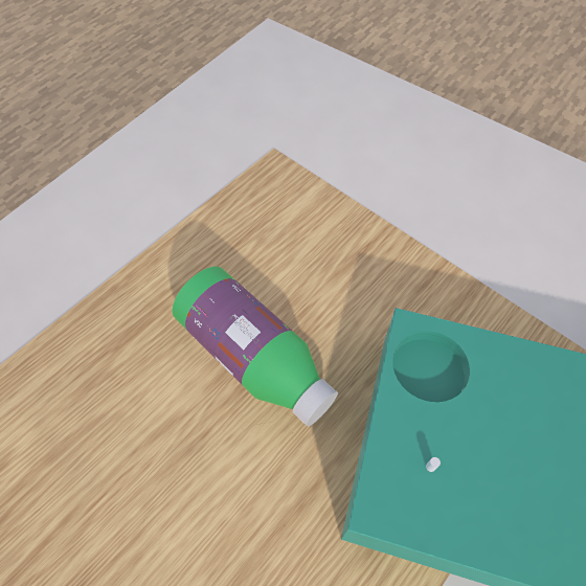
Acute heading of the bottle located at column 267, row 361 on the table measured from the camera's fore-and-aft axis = 45°
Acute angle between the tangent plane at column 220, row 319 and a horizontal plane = 22°
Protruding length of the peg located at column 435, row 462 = 0.5 inches
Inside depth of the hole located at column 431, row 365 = 0.5 inches
